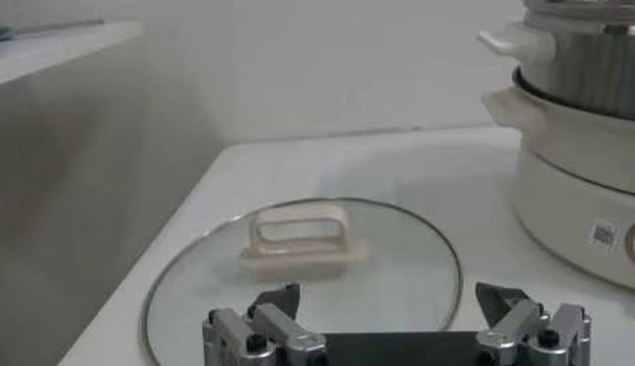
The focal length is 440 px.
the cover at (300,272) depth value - 0.415m.
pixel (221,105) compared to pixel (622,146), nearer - Pixel (622,146).
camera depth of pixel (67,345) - 1.032m.
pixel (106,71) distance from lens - 0.727m.
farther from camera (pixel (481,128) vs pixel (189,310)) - Pixel (481,128).
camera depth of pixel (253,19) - 0.668m.
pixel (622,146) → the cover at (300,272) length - 0.285m.
